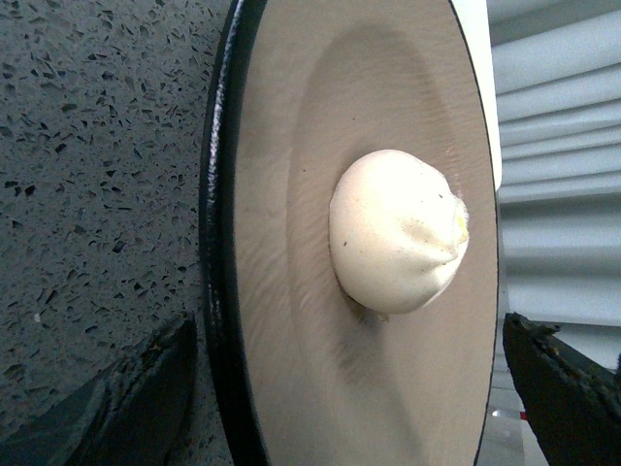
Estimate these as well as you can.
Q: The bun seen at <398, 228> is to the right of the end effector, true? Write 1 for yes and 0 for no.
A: 1
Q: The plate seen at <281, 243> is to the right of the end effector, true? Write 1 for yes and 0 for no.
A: 0
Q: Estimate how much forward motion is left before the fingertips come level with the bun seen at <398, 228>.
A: 0.023 metres.
